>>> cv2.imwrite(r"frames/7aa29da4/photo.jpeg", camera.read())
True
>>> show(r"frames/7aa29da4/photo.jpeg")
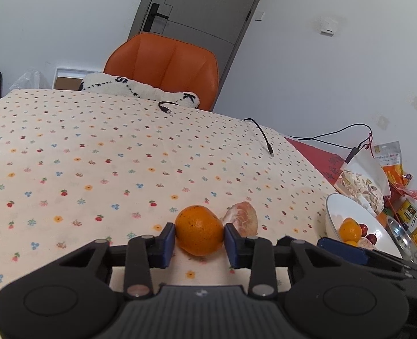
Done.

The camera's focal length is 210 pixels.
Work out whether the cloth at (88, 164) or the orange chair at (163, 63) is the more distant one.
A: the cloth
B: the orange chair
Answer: B
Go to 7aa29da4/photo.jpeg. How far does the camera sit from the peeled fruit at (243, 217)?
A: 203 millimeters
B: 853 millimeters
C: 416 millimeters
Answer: A
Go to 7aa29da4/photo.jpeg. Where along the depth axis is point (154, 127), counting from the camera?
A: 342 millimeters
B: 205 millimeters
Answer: A
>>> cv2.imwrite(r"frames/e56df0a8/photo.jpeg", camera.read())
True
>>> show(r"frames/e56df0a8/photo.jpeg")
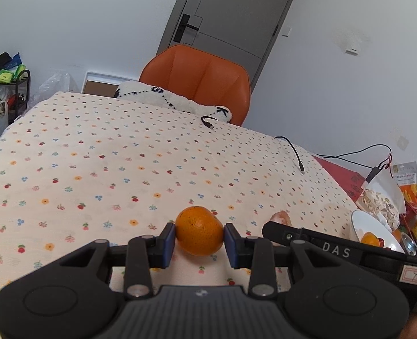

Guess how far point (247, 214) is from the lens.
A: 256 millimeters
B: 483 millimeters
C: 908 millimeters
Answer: A
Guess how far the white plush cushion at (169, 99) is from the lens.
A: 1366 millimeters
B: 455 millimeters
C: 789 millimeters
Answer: C
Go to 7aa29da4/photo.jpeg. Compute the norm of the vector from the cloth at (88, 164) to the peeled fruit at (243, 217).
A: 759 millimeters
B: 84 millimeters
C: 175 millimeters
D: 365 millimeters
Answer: C
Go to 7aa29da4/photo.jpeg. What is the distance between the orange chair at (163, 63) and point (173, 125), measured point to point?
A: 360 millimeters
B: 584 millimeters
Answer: B
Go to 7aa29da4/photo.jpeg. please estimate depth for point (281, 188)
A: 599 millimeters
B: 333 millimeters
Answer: B
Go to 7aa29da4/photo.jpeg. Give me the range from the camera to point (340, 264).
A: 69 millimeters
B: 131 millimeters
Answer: A
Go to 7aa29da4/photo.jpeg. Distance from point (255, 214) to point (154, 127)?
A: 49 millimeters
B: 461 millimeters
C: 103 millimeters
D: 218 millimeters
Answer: D
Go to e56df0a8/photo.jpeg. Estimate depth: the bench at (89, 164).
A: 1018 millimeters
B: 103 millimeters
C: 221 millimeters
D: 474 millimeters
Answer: C
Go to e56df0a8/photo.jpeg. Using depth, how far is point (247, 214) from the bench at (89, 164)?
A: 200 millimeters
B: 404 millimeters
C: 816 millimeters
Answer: A
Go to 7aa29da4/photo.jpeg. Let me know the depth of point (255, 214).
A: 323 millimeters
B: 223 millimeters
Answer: B
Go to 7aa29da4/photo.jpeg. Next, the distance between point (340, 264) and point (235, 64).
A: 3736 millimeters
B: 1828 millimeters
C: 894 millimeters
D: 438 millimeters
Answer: B
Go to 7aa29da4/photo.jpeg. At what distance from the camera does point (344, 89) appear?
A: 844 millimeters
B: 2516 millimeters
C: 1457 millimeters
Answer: A
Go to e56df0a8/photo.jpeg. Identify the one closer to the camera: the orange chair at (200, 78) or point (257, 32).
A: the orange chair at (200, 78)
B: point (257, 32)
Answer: A
